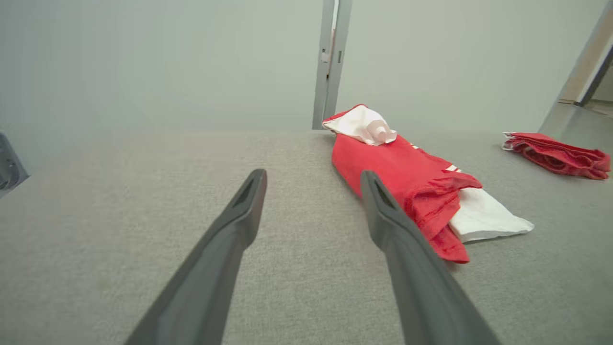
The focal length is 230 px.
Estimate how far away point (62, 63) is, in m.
0.613
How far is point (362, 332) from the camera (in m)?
0.180
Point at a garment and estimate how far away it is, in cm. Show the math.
Location: (567, 159)
Edges: (551, 171), (559, 142)
Span in the image = sqrt((559 - 551)**2 + (171 - 142)**2) = 30 px
Physical span ~ 5.5 cm
Distance from the camera = focal length * physical span / span in the image = 230 * 5.5 / 30 = 42.2 cm
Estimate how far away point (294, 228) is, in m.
0.252
